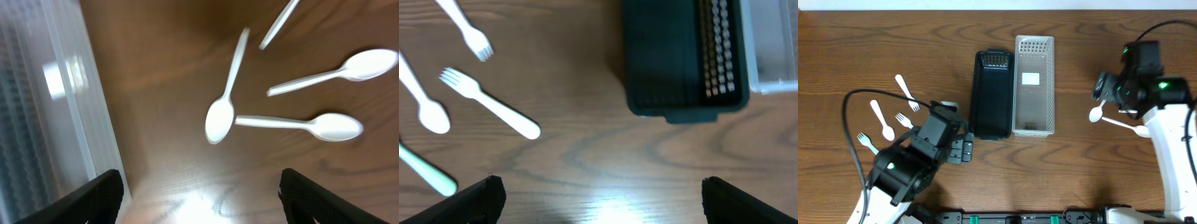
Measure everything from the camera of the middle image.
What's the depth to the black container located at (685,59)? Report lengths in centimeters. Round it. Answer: ~31 cm
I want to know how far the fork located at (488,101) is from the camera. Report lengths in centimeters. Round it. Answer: ~31 cm
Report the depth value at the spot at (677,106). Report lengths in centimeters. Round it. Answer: ~30 cm
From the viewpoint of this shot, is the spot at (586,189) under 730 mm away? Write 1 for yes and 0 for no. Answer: 1
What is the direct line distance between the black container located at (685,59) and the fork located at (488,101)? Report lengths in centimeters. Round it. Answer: ~29 cm
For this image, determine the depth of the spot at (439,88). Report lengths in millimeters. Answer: ~317 mm
